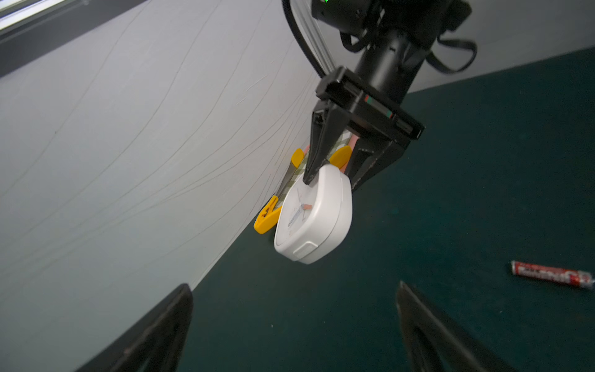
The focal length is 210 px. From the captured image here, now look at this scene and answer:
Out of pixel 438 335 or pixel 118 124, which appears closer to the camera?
pixel 438 335

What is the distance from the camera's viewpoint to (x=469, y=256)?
9.59 inches

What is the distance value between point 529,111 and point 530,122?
0.088 ft

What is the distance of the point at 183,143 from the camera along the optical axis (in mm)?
533

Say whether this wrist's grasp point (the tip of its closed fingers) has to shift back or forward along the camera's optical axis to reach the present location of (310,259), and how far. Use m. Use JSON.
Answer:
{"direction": "forward", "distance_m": 0.071}

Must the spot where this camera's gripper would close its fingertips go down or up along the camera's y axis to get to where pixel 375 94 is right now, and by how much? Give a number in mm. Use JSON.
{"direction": "up", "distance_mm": 117}

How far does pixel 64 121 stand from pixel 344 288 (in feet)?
1.997

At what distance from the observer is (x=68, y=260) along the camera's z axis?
1.372 feet

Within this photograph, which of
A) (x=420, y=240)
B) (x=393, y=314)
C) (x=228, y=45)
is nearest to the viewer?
(x=393, y=314)

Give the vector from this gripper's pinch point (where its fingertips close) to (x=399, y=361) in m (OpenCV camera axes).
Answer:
(0.109, 0.125, 0.121)

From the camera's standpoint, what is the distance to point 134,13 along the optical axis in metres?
0.472

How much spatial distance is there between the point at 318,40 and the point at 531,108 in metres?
0.593

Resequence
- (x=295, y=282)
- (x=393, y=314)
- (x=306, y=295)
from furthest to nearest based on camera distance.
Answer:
(x=295, y=282)
(x=306, y=295)
(x=393, y=314)

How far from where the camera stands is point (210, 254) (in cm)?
57.1

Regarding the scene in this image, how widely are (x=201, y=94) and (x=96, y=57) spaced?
0.684 feet

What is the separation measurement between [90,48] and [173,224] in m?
0.391

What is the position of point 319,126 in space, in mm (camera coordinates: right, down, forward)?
(22, -47, 190)

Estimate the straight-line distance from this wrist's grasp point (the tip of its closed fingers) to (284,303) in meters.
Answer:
0.289

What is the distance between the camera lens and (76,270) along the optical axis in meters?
0.422

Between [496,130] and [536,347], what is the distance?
0.297 meters

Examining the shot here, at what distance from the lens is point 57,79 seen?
41.1 centimetres

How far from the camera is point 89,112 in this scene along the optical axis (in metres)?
0.438

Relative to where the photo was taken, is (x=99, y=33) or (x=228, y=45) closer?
(x=99, y=33)

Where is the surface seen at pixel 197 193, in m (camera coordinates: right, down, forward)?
(-0.258, 0.030, 0.550)

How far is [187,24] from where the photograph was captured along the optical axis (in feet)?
1.736

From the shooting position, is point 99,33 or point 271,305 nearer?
point 271,305

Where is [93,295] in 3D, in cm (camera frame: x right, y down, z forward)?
(-42.2, 22.5, 43.4)
